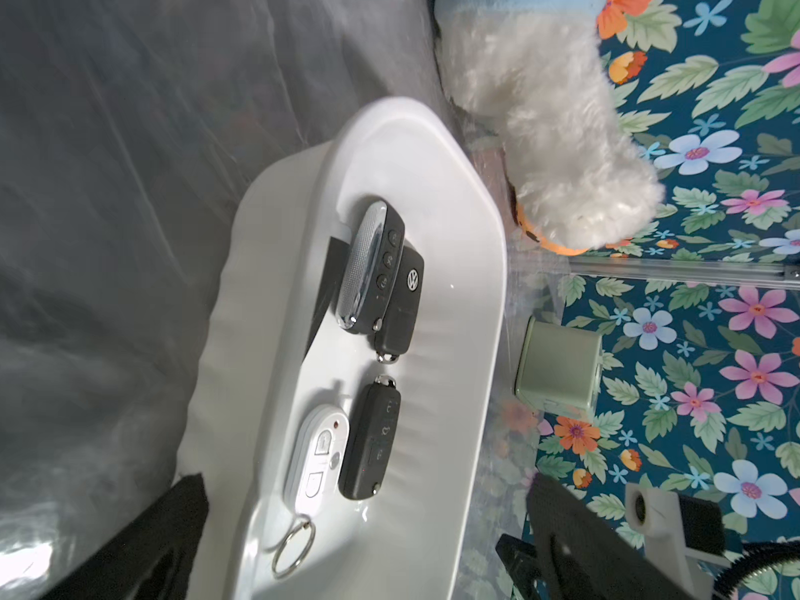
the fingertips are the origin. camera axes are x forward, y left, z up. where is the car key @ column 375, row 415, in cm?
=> (9.6, 0.0, -1.1)
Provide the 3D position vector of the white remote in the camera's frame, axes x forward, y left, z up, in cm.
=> (17.1, 2.5, -6.1)
